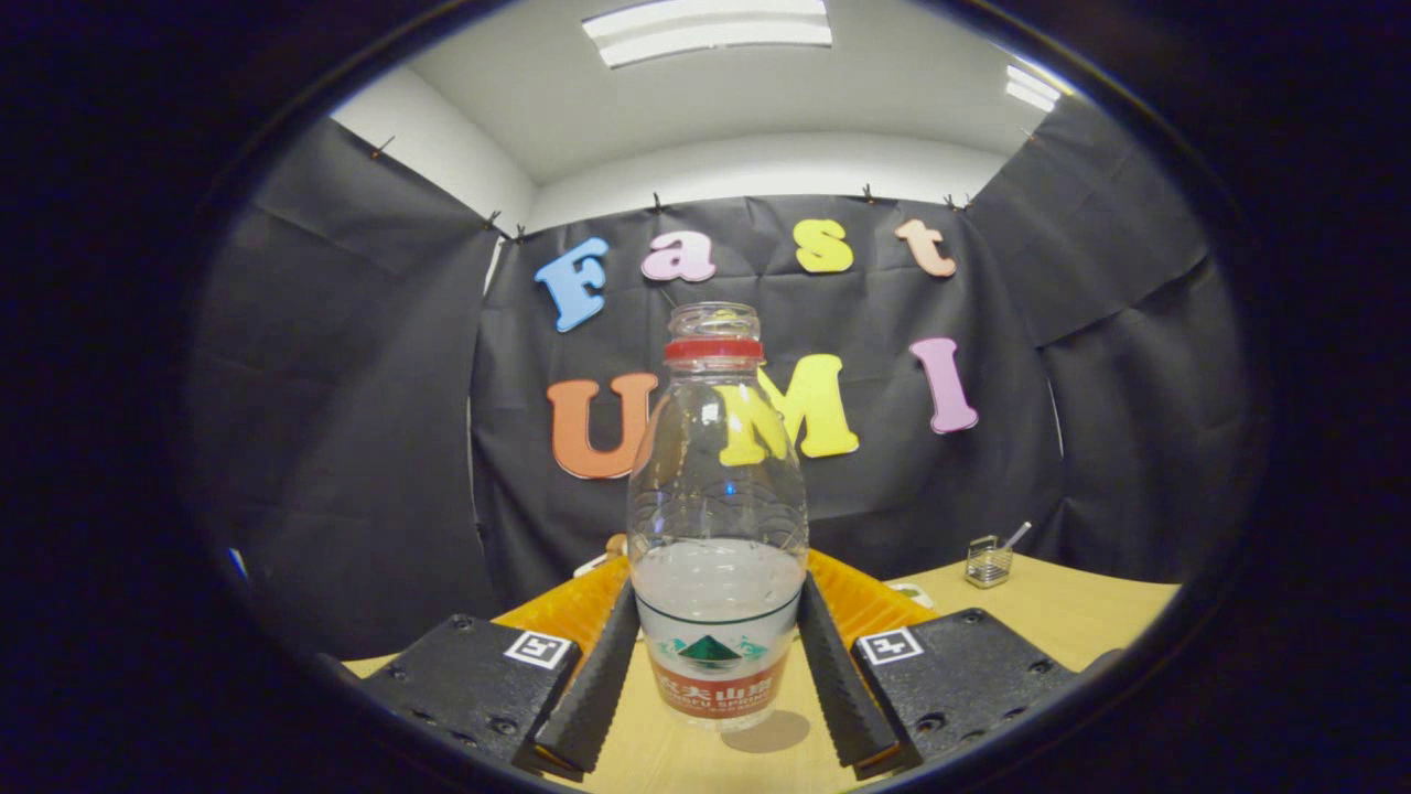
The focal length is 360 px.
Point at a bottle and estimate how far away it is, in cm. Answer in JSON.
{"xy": [718, 514], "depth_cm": 9.7}
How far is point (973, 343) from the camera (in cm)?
88.4
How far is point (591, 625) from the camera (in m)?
0.087
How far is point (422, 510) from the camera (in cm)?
68.7
